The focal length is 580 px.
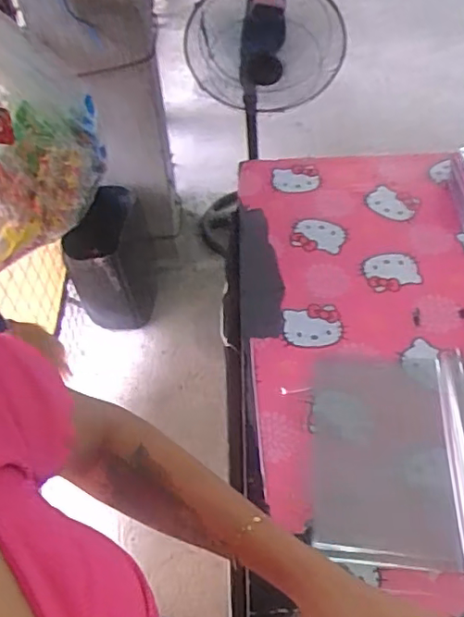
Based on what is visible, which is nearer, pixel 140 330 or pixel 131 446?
pixel 131 446

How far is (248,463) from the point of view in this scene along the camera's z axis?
2.211ft

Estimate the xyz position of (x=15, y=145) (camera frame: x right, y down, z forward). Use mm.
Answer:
(-404, -298, 1122)

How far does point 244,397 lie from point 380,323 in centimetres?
21.2

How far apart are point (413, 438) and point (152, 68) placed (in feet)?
4.788

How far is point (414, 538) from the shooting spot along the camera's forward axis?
1.910ft

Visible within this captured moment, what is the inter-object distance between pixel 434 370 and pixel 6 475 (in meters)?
0.585

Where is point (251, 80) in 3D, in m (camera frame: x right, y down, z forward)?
(0.061, -0.706, 1.907)

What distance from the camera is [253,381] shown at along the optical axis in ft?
2.432

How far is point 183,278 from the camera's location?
7.492 feet

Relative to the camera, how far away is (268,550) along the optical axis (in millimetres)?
428

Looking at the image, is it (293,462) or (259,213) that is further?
(259,213)

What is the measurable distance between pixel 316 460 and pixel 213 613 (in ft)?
3.061

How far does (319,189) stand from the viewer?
3.272 ft

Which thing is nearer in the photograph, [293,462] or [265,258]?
[293,462]

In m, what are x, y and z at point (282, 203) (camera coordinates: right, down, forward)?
(0.085, -0.169, 0.986)

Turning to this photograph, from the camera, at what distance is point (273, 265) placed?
89.1 cm

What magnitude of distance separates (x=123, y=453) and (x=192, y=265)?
5.927 ft

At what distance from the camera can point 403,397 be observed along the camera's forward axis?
69.9cm

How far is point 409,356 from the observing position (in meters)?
0.744

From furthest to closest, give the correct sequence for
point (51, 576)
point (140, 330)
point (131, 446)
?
point (140, 330), point (131, 446), point (51, 576)

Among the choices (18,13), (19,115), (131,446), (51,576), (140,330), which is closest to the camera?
(51,576)

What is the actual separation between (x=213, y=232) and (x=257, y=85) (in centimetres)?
65.2
